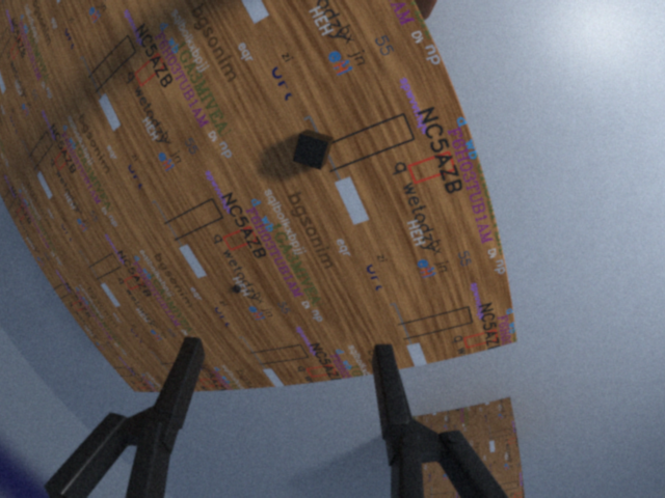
**Tell me the distance from the viewpoint to the surface at (564, 31).
[A] 37.2 centimetres
[B] 68.1 centimetres**
B

**whether the surface at (630, 339) is farther from the viewer than the block at (313, 148)
[A] No
[B] Yes**
B

**How long would a straight line from the block at (313, 148) to the surface at (286, 461) be?
[A] 365.1 centimetres
[B] 559.5 centimetres
[C] 238.2 centimetres
[D] 155.4 centimetres**
C

**Is it the case that the surface at (127, 307) is closer to the camera than the surface at (214, 395)?
[A] No
[B] Yes**
B

**Given 19 centimetres, is the surface at (102, 85) nearer the camera than that?
[A] No
[B] Yes**
A

